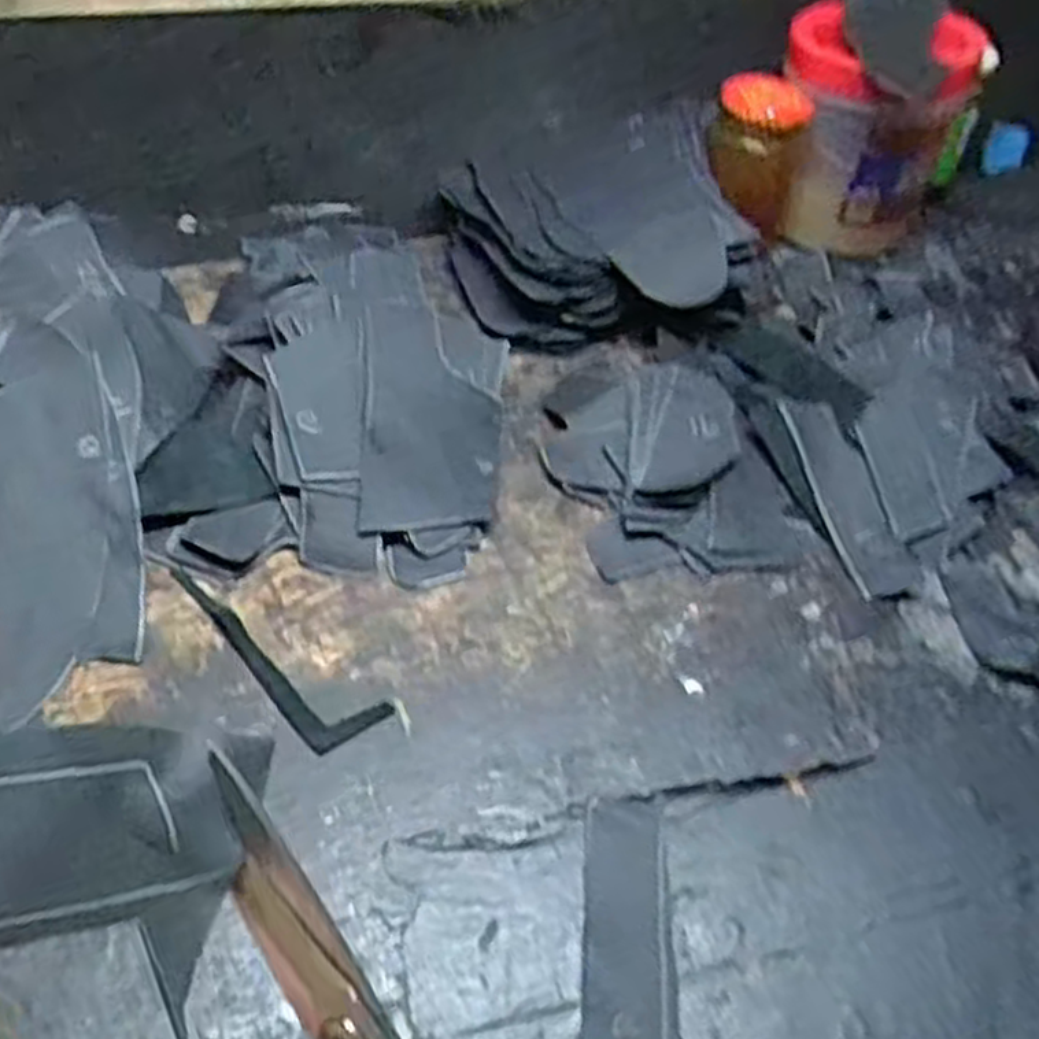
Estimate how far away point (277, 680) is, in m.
0.502
